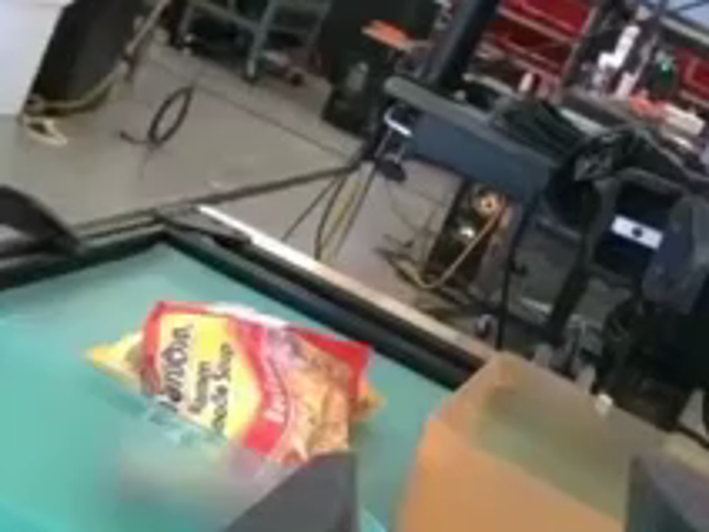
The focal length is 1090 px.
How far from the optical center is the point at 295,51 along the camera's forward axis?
5514mm

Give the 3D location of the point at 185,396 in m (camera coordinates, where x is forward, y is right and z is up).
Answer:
(0.531, -0.082, -0.064)

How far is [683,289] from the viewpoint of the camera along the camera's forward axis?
558 millimetres

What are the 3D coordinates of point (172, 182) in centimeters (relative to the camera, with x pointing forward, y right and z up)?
(430.9, -70.9, 32.4)

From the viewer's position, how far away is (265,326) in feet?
1.881

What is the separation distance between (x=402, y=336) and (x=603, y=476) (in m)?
0.205

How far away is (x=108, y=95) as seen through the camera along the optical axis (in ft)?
16.331

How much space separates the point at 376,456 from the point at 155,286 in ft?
0.670

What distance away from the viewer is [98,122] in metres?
4.717

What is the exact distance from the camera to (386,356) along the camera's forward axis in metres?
0.769

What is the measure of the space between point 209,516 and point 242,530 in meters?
0.340

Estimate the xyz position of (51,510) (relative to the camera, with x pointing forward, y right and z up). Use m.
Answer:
(0.423, -0.118, -0.095)

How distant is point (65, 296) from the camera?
2.102 ft

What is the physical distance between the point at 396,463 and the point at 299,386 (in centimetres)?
10.0

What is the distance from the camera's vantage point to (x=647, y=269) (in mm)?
601

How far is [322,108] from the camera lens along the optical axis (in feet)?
18.228
